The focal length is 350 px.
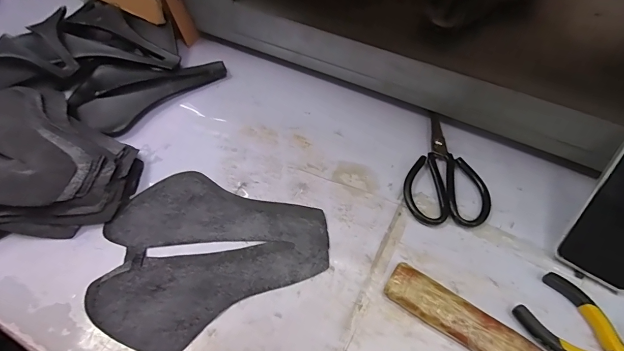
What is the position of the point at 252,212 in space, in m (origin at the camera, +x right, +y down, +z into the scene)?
(-0.070, 0.043, 0.410)

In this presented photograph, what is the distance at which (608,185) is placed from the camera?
35.9 centimetres

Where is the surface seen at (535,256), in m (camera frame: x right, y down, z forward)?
(0.248, 0.090, 0.381)

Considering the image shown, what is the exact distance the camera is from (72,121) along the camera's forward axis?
461mm

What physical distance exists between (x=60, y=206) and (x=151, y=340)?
0.185m

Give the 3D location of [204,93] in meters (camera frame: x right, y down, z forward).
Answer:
(-0.161, -0.124, 0.526)

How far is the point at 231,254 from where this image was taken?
0.383 metres

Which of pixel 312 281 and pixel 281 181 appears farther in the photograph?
pixel 281 181

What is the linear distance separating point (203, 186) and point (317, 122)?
178 mm

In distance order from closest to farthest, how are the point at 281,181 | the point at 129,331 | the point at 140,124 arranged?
the point at 129,331 → the point at 281,181 → the point at 140,124

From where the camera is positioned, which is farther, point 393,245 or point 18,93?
point 18,93

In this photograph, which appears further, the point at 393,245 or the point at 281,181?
the point at 281,181

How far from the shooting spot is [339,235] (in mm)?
396

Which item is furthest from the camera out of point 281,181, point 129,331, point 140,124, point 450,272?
point 140,124

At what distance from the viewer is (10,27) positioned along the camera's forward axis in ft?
2.288

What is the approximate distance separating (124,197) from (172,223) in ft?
0.230

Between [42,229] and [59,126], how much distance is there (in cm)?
13.2

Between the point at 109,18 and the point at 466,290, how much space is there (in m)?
0.662

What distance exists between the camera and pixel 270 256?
1.250ft

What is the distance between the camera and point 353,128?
1.586 ft

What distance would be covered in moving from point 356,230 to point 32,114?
0.432 meters

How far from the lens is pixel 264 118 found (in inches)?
19.60

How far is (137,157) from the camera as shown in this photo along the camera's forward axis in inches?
17.62
